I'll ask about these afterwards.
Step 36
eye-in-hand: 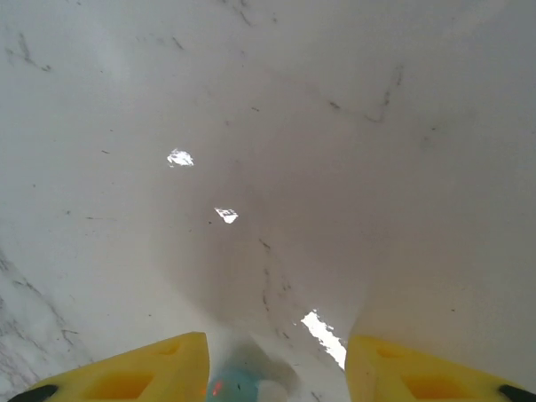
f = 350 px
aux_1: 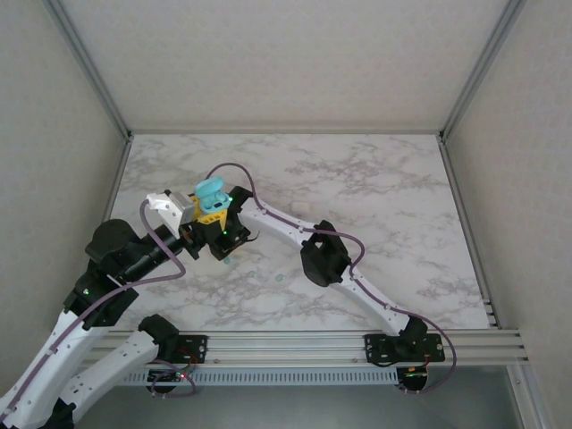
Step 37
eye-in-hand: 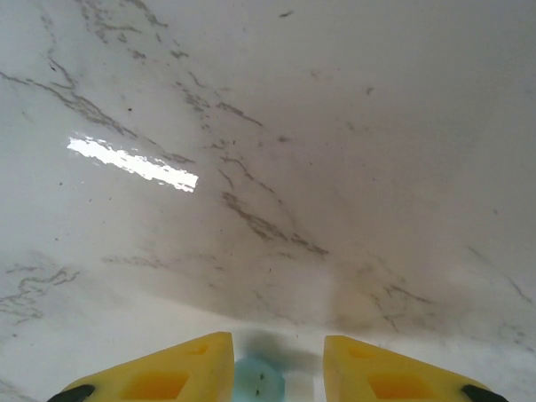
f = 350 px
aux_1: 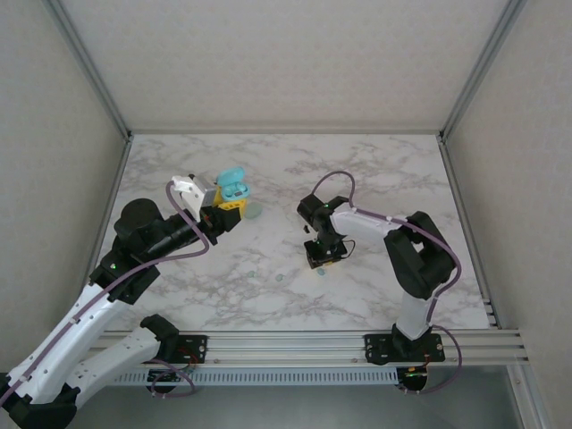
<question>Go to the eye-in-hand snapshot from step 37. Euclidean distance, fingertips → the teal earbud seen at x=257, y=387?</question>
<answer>0.4 inches</answer>
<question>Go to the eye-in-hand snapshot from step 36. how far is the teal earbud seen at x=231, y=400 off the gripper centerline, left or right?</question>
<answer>left 0.5 inches</answer>
